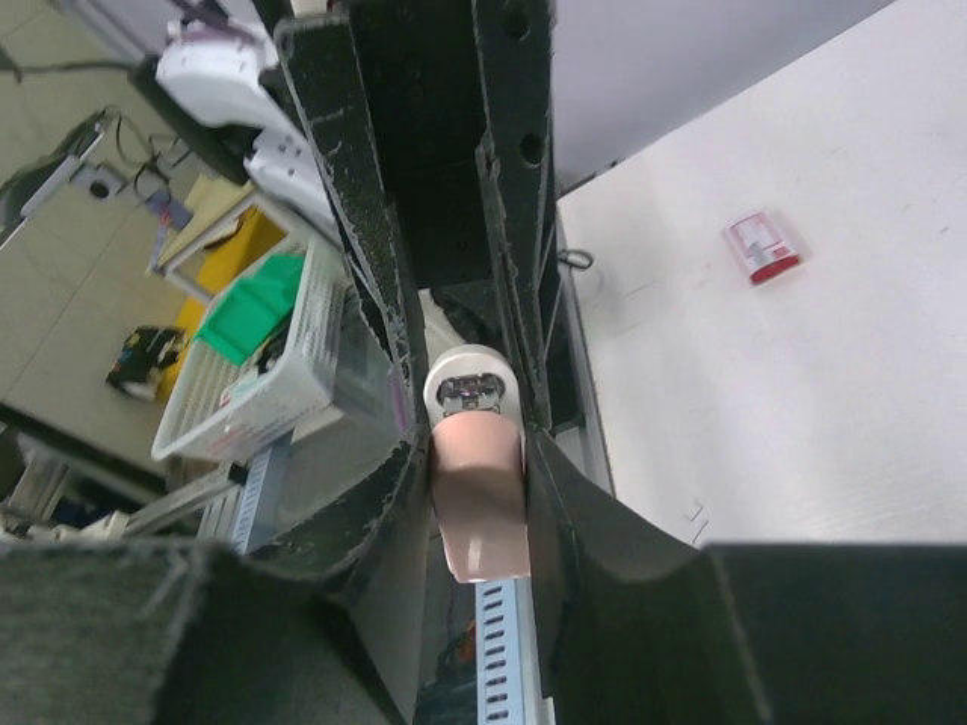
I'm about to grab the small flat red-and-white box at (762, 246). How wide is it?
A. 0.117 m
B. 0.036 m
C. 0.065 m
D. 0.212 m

B. 0.036 m

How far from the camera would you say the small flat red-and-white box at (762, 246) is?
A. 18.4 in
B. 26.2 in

A. 18.4 in

